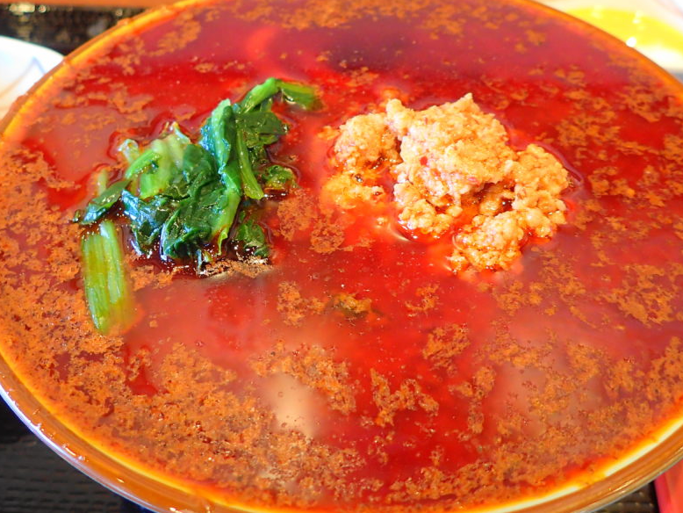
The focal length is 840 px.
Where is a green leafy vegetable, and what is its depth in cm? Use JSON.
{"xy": [187, 197], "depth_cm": 20.8}
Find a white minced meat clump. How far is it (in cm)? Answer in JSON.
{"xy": [451, 179], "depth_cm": 20.5}
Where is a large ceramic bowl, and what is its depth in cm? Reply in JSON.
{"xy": [358, 297], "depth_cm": 19.7}
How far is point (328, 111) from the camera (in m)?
0.23
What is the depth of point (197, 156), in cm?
21.3
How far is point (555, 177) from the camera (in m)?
0.21
